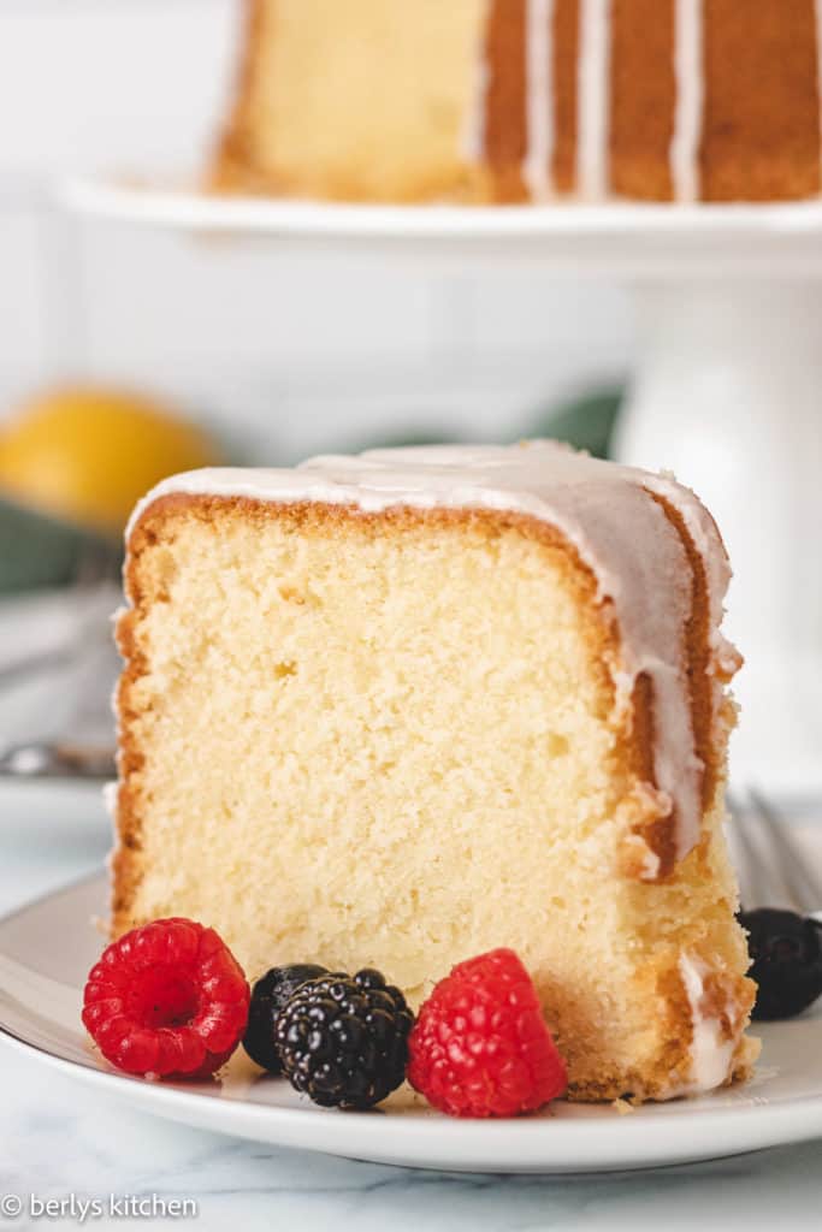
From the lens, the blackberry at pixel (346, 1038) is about 14.2 in away.
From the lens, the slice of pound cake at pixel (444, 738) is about 15.2 in away.
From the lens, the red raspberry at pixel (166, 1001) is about 15.0 in away.
